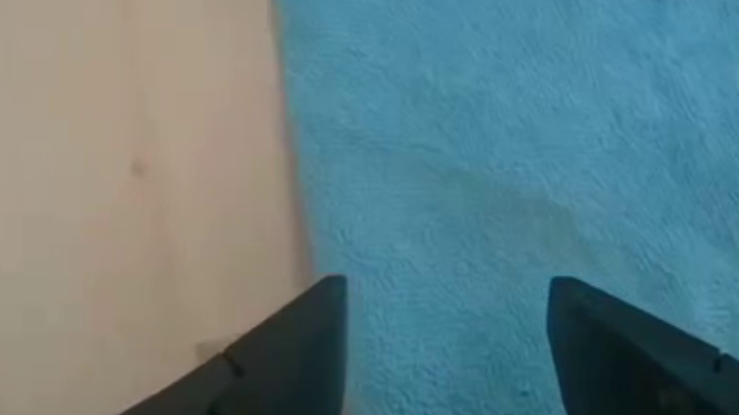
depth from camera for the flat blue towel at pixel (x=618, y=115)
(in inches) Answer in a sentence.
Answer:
The distance from the camera to the flat blue towel at pixel (x=618, y=115) is 6.5 in.
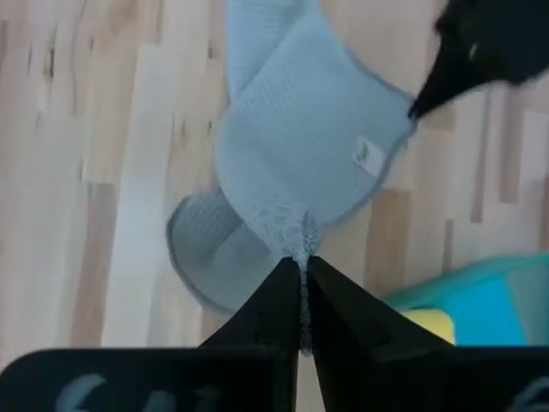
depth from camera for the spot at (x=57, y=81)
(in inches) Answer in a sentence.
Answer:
The distance from the camera to the spot at (x=57, y=81) is 14.2 in.
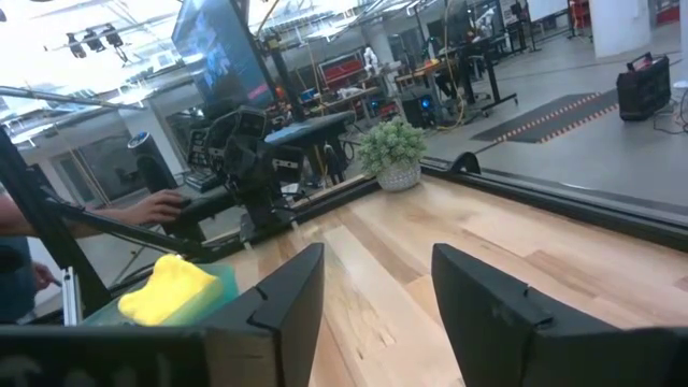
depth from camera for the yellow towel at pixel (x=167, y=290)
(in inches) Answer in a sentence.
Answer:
The distance from the camera to the yellow towel at pixel (x=167, y=290) is 19.2 in.
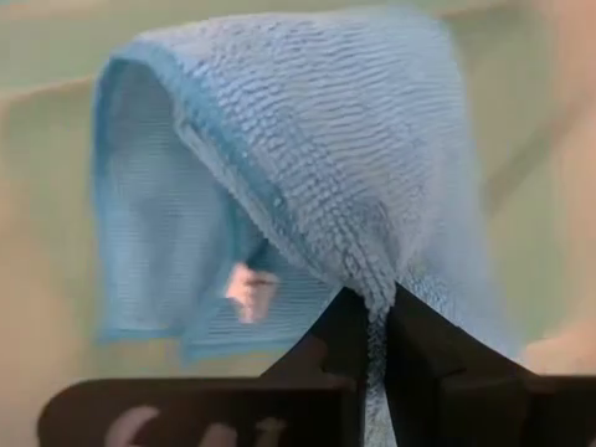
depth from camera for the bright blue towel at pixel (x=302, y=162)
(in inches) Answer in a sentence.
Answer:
The distance from the camera to the bright blue towel at pixel (x=302, y=162) is 3.7 in.
